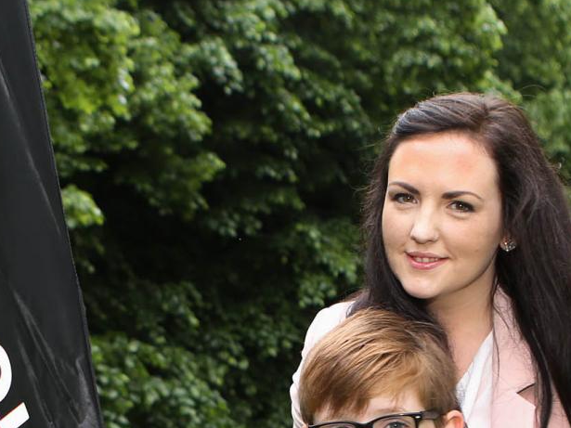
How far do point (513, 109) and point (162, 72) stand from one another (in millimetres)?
9796

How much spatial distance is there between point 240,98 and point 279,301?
2379mm

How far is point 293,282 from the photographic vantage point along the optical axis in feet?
56.1

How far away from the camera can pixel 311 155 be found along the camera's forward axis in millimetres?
17823

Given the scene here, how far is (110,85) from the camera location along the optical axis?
10.9 meters

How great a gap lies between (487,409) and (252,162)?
544 inches

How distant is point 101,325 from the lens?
46.6 ft

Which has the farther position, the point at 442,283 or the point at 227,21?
the point at 227,21

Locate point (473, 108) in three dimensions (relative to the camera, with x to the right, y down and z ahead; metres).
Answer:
(0.35, -0.20, 2.89)

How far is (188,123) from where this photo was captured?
12944mm

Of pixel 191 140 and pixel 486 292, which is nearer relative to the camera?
pixel 486 292

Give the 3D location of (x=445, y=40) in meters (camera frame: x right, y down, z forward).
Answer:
(1.84, -2.01, 17.79)

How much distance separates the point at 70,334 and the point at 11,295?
0.54ft

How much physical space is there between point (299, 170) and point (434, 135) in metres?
14.6

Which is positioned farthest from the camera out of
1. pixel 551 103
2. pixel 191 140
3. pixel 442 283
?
pixel 551 103

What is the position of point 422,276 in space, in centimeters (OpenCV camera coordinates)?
(25, 12, 283)

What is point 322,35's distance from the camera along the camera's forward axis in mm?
17596

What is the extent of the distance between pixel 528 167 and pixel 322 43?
48.7 feet

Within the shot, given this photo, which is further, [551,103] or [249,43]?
[551,103]

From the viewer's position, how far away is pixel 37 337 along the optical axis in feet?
8.97

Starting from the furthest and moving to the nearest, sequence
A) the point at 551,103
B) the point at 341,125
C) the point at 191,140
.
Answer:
the point at 551,103, the point at 341,125, the point at 191,140

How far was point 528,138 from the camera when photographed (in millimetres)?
2938

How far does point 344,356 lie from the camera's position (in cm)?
264
